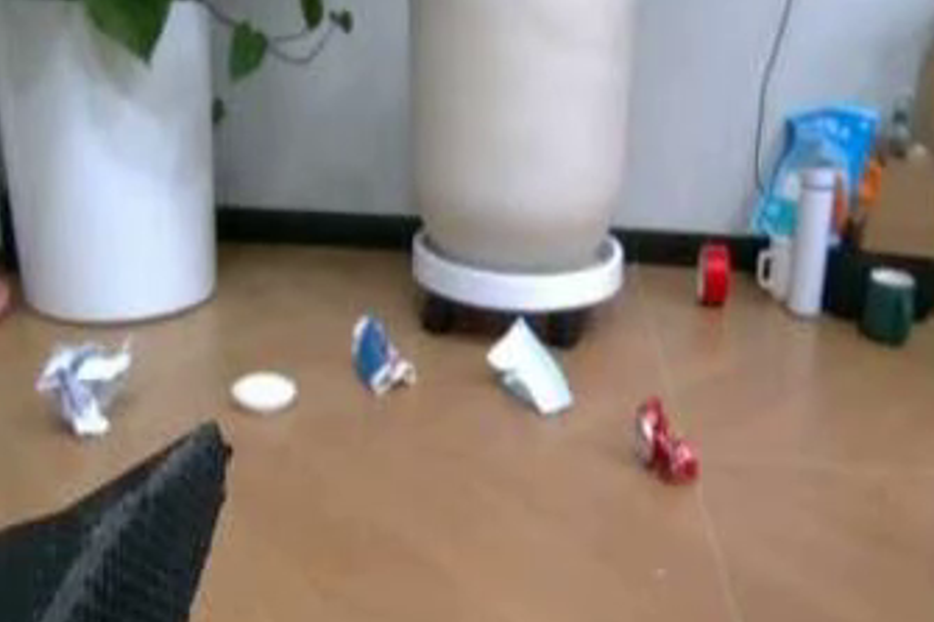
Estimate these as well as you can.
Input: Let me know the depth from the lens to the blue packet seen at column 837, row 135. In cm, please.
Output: 185.4
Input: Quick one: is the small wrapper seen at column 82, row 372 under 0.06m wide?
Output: No.
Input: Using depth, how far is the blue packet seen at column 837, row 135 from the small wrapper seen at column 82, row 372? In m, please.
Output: 1.463
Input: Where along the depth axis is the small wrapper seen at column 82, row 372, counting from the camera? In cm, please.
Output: 124.6
